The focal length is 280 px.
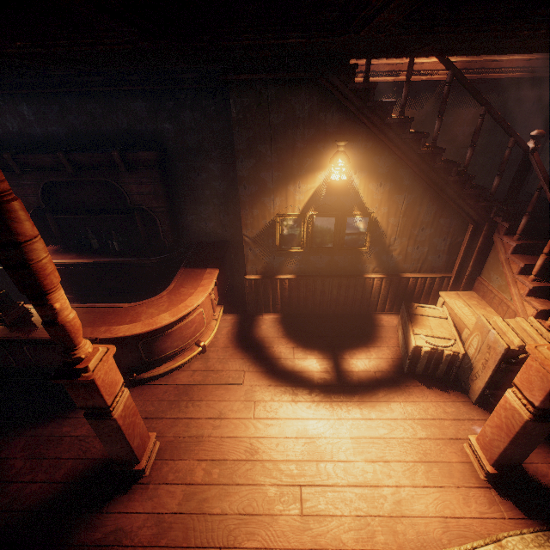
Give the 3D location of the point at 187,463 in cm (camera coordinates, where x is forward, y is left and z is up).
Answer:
(315, 100, -216)

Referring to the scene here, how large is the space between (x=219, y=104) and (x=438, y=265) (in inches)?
184

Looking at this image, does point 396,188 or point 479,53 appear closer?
point 479,53

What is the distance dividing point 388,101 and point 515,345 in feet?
10.8

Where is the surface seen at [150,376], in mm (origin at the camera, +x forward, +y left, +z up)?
(4051, 1829, -1500)

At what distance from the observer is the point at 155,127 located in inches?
193

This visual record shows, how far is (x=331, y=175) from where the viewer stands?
402 centimetres

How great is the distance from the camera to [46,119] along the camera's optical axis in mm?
4867

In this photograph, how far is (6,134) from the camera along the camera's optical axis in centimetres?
500

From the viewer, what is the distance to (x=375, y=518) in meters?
2.69

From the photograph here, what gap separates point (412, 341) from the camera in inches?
153

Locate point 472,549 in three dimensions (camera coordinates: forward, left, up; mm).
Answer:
(2479, -1778, -2475)

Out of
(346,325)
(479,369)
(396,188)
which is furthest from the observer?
(346,325)

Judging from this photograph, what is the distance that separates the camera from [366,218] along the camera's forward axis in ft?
14.2

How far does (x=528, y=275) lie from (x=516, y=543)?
314cm

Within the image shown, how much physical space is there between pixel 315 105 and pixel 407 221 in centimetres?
223

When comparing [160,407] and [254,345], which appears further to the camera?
[254,345]

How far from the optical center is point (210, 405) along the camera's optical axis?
12.3 feet

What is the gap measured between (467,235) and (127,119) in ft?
20.0

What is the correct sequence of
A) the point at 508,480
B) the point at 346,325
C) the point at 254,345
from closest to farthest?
the point at 508,480, the point at 254,345, the point at 346,325

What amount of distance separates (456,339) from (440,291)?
110 centimetres

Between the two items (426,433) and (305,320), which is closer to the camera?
(426,433)

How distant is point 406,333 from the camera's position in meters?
4.23
